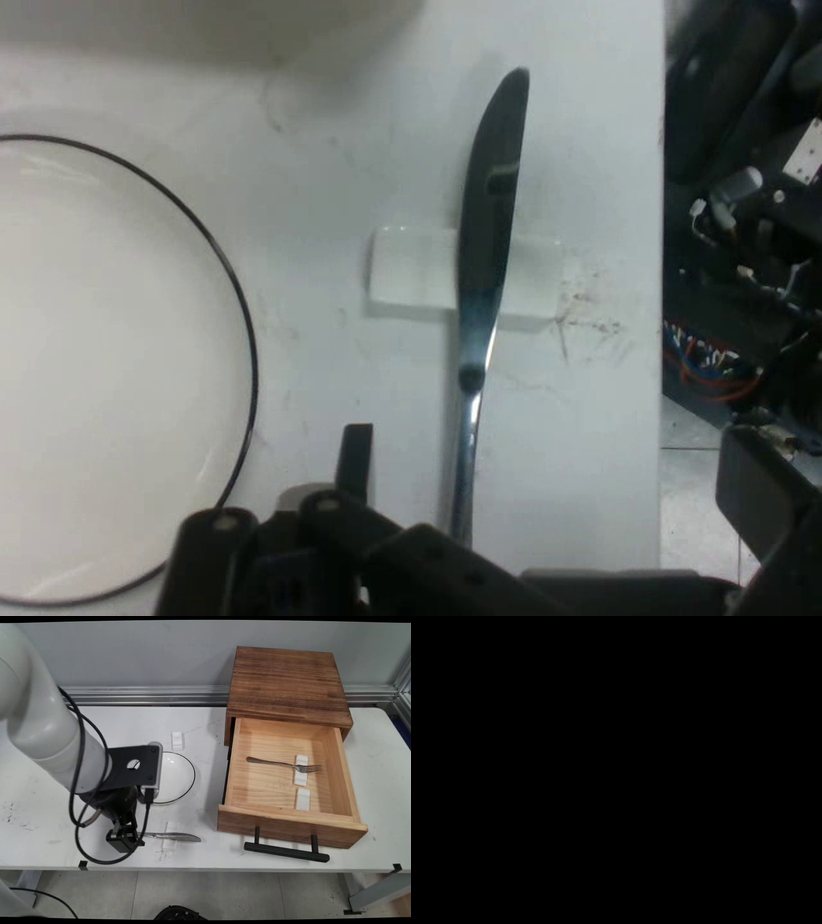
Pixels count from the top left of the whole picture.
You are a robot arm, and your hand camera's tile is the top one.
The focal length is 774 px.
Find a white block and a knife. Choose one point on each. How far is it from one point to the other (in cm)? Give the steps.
White block: at (413, 267), depth ≈ 30.1 cm
Knife: at (487, 257), depth ≈ 29.2 cm
Difference across the image ≈ 2.8 cm
Depth difference = 30.1 − 29.2 = 0.9 cm
Straight-line distance = √(difference across the image² + depth difference²) = √(2.8² + 0.9²) = 2.9 cm
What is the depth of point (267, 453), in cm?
32.0
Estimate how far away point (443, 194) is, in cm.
30.9
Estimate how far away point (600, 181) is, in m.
0.303
